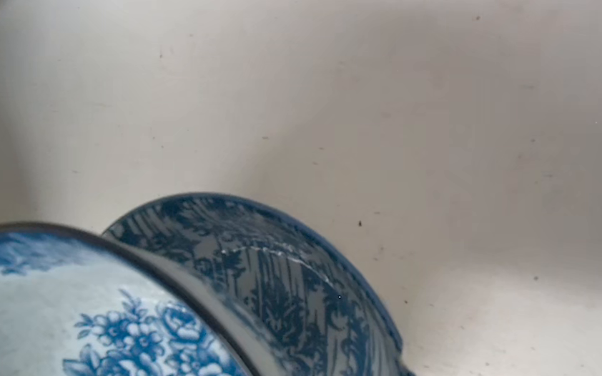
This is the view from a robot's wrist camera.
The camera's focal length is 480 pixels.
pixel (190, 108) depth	18.9 centimetres
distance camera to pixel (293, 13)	17.3 centimetres
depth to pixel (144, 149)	19.7 centimetres
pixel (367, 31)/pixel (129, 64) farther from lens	pixel (129, 64)
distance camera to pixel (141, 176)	19.9 centimetres
